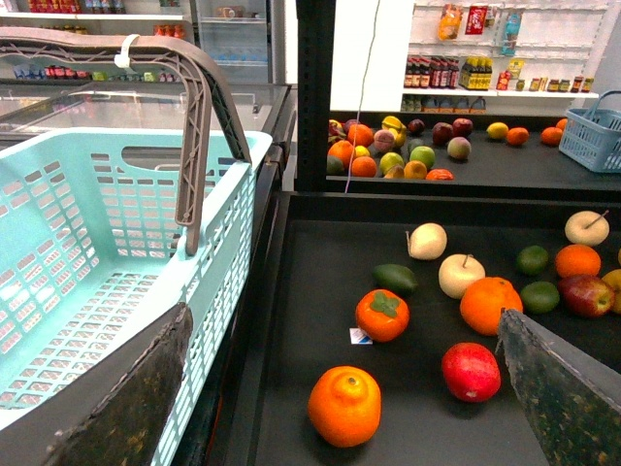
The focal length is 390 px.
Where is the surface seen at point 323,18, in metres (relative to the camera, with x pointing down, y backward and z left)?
(-0.452, -0.796, -0.028)

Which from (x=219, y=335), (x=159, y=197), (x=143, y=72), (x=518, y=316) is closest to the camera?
(x=518, y=316)

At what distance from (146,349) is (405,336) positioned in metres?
0.626

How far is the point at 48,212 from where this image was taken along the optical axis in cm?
44.2

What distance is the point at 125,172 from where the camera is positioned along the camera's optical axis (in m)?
0.483

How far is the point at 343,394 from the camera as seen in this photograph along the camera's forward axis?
1.542 ft

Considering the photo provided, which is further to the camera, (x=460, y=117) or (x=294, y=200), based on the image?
(x=460, y=117)

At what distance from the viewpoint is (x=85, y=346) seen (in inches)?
16.40

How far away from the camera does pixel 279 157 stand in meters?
0.952

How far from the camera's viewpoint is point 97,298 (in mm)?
481

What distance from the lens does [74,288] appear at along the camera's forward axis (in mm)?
474

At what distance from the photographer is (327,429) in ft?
1.530

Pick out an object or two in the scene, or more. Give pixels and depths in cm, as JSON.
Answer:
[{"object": "teal basket", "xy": [78, 243], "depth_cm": 49.1}]

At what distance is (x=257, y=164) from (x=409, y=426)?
0.399 metres

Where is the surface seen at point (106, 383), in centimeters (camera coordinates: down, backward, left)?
(2.6, -6.9, 3.7)

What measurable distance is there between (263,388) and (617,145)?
143.0cm

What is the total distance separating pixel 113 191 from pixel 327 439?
41.3 cm

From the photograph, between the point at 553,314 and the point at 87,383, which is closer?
the point at 87,383
